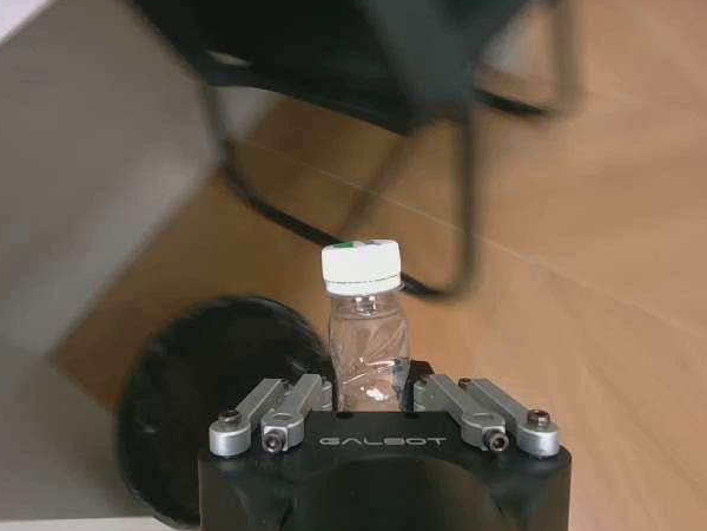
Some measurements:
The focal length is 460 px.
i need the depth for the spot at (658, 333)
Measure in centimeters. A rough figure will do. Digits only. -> 67
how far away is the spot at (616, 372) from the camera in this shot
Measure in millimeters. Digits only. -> 651
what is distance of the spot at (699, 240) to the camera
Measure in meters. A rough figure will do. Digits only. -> 0.72
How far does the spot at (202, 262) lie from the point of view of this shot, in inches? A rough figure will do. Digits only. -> 34
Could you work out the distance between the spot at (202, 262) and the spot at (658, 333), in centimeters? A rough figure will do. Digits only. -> 76
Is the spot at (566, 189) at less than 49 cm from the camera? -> No
